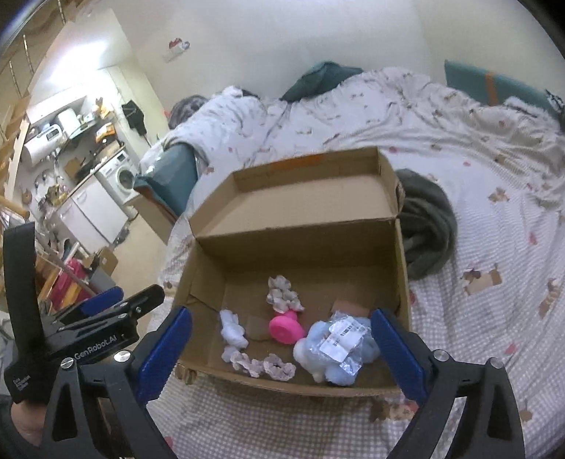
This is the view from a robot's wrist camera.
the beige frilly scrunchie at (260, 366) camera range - 258 millimetres
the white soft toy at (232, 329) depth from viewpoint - 300 millimetres
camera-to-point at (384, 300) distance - 275 millimetres
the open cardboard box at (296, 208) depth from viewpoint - 317 millimetres
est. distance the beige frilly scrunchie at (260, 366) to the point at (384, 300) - 190 millimetres
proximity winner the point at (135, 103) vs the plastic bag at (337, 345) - the plastic bag at (337, 345)
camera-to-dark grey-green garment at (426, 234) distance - 283 millimetres
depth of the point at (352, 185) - 345 millimetres
